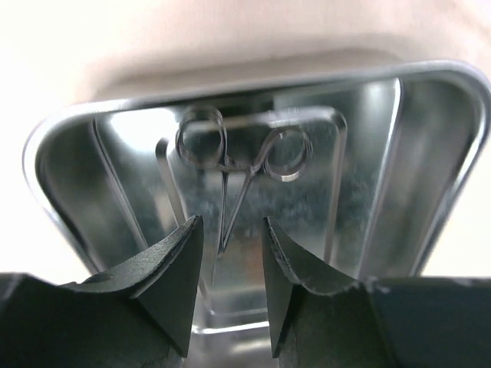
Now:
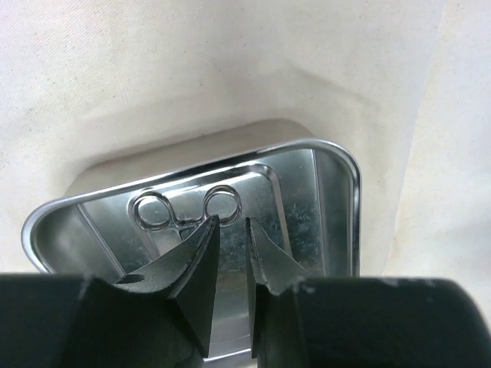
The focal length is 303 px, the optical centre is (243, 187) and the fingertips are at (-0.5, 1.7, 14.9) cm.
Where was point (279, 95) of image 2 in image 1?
[382, 13]
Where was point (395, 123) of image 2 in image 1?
out of view
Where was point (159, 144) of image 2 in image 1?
[214, 61]
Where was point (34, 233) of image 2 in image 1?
[43, 150]
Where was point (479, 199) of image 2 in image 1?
out of view
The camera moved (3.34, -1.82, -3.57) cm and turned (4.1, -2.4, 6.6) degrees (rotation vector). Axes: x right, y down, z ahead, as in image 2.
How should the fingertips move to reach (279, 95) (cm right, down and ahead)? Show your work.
Same point in image 1: (382, 13)
Lens distortion: small
With the camera's turn undone = (382, 13) rotated by (-4.1, 2.4, -6.6) degrees = (372, 23)
Parallax in x = 372 − 279 = 93 px
Pixels from centre = 372 − 243 = 129 px
Depth = (focal length × move right − pixels from centre × move ahead) / parallax = (303 × 3.34 − 129 × (-3.57)) / 93 = (1012.02 − (-460.53)) / 93 = 1472.55 / 93 = 15.8 cm
Right of the camera = (x − centre x) × depth / focal length = (279 − 243) × 15.8 / 303 = 1.9 cm
Down from the camera = (y − centre y) × depth / focal length = (95 − 187) × 15.8 / 303 = -4.8 cm
Offset = (right, down, depth) − fingertips = (1.9, -4.8, 15.8) − (-0.5, 1.7, 14.9) = (2.4, -6.5, 0.9) cm
Would the fingertips close on that exact spot? no
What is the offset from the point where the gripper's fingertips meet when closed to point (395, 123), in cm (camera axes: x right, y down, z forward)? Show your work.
Same point in image 1: out of view, so can't triangulate
Depth by eye ≈ 17.4 cm
Right of the camera = (x − centre x) × depth / focal length = (395 − 243) × 17.4 / 303 = 8.7 cm
Down from the camera = (y − centre y) × depth / focal length = (123 − 187) × 17.4 / 303 = -3.7 cm
Offset = (right, down, depth) − fingertips = (8.7, -3.7, 17.4) − (-0.5, 1.7, 14.9) = (9.2, -5.4, 2.5) cm
Would the fingertips close on that exact spot? no
